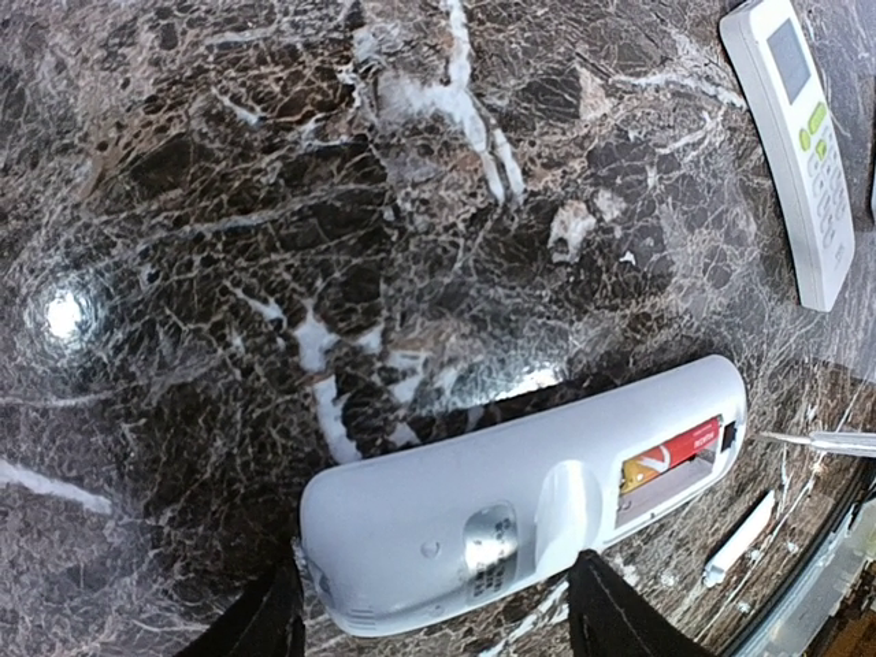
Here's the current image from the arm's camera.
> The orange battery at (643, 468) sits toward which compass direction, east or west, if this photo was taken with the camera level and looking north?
East
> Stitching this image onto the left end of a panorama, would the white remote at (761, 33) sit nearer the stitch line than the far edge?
Yes
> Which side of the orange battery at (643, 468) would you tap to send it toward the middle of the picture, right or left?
Right
